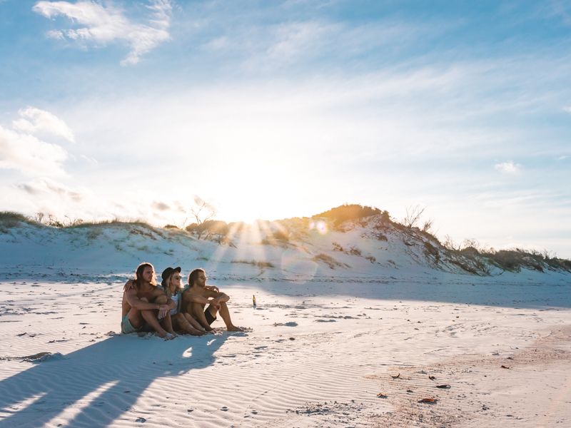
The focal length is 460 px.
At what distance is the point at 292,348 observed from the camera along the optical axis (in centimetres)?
708

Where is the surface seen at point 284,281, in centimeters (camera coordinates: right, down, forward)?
(-5, 306, 2092)

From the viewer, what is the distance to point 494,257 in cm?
4709

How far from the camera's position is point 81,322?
29.0ft

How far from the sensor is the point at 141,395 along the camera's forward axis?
14.7 feet

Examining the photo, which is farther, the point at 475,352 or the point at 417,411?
the point at 475,352

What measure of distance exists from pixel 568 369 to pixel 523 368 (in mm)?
571

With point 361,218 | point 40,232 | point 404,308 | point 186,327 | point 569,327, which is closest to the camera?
point 186,327

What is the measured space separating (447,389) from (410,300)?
1253 centimetres

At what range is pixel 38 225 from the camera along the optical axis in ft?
78.3

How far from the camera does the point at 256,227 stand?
109 ft

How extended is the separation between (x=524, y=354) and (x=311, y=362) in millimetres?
3422

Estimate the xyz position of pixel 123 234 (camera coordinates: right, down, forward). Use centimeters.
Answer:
(-878, 111, 2501)

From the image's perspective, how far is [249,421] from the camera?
3883mm

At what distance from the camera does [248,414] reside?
403 centimetres

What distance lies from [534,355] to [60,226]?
25.3 m

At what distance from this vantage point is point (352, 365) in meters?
5.97

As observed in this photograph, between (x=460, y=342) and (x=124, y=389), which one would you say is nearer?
(x=124, y=389)

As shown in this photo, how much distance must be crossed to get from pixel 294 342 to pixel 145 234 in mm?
19795

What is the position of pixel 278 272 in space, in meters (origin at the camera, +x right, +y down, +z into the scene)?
(-0.38, 2.99, 23.42)

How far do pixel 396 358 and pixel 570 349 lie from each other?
11.0 feet

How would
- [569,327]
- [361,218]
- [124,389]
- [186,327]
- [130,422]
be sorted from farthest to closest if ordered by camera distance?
[361,218] > [569,327] > [186,327] > [124,389] > [130,422]
